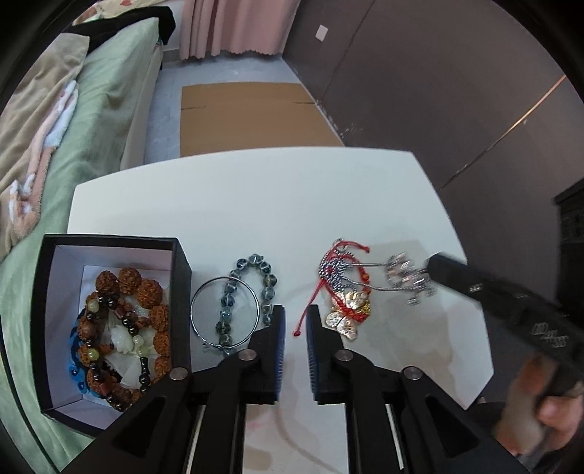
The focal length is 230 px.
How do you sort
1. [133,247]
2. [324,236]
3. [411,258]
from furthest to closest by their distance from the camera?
[411,258], [324,236], [133,247]

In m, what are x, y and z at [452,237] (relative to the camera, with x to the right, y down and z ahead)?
(0.217, -0.023, 0.251)

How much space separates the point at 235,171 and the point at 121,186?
114 millimetres

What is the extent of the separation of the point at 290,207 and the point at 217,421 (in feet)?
0.58

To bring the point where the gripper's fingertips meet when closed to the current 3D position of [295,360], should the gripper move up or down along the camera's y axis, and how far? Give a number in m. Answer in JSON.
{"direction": "down", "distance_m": 0.045}

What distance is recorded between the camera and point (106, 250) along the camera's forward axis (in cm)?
10.1

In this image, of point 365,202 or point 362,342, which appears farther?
point 365,202

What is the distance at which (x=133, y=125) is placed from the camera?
39.0 cm

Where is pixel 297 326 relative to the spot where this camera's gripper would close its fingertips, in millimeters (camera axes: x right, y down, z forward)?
(3, 20, 34)

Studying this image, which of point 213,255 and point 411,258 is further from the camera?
point 411,258

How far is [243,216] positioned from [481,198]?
61.9cm

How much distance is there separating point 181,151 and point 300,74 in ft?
3.02

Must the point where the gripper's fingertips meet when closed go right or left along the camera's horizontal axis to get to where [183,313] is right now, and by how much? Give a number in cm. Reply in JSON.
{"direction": "left", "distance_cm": 6.5}

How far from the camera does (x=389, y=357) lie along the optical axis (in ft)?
0.57

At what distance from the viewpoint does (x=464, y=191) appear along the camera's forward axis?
485 millimetres

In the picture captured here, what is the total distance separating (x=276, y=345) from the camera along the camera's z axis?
0.09 m

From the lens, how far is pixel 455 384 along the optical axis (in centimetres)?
17.8

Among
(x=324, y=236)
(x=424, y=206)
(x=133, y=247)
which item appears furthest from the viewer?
(x=424, y=206)

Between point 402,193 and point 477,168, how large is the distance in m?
0.43

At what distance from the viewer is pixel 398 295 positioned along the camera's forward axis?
199mm

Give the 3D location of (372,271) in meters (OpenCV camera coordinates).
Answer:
(0.072, 0.016, 0.199)

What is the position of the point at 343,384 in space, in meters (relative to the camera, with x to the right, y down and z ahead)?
(0.017, 0.046, 0.067)

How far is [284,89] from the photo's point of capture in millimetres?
998

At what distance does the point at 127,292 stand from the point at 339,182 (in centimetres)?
21.6

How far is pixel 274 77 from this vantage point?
1.03 m

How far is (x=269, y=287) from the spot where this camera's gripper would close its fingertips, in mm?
40

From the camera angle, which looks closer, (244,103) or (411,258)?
(411,258)
